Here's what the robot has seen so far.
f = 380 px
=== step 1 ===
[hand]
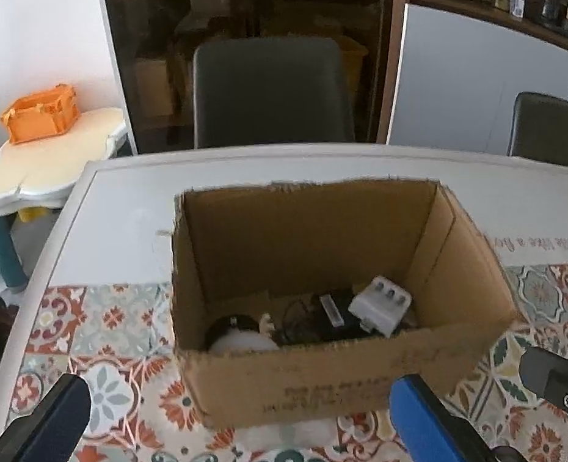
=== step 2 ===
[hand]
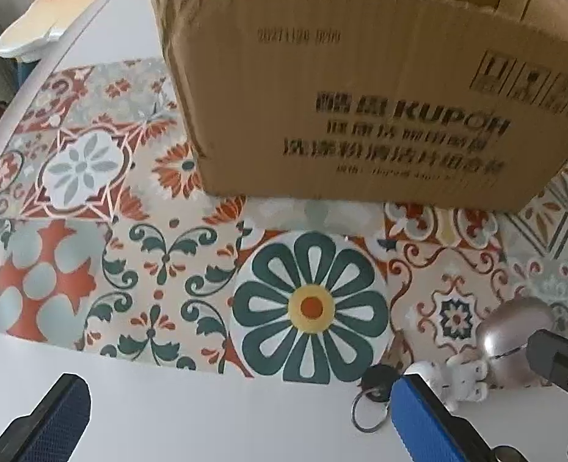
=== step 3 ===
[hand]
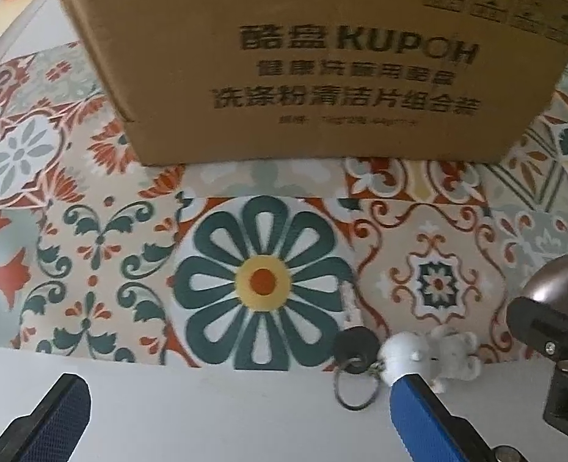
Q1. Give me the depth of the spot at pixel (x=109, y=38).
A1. 126 millimetres.

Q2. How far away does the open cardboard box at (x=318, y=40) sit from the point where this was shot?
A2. 139 millimetres.

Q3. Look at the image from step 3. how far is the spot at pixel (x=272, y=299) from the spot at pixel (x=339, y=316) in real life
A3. 34 millimetres.

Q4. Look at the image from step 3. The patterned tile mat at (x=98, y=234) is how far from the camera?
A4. 193 millimetres.

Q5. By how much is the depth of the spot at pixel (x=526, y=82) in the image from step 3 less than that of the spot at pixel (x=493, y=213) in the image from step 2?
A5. 97 millimetres.

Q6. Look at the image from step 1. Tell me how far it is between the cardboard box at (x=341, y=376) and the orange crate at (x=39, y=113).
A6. 1431 millimetres.

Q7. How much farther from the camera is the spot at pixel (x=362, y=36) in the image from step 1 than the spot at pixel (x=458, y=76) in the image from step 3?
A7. 982 millimetres.

